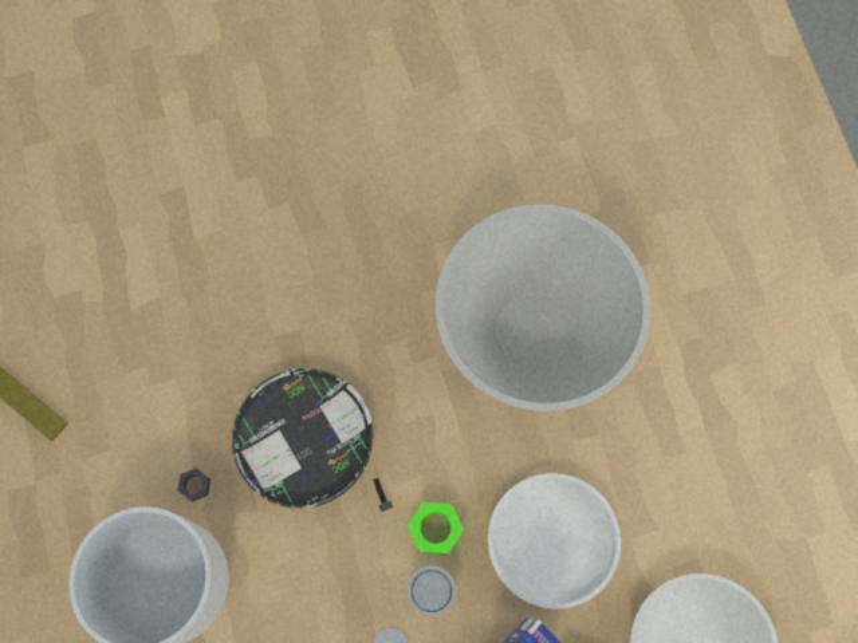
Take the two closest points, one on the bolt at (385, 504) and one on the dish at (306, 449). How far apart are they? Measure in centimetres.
approx. 1.0 cm
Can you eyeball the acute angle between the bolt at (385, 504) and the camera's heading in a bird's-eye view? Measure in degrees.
approx. 22°
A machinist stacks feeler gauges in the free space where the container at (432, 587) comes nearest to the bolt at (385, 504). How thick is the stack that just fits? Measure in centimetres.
approx. 4.6 cm
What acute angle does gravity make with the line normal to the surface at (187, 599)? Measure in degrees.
approx. 0°
